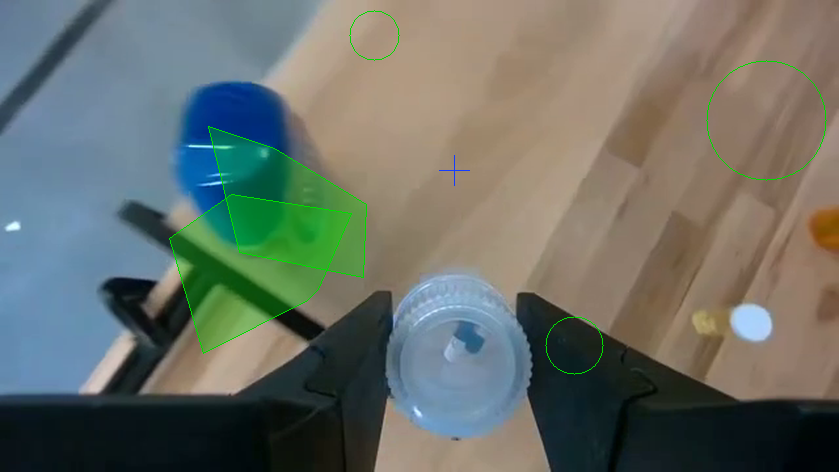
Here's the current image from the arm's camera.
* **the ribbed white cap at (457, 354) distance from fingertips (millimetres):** 19
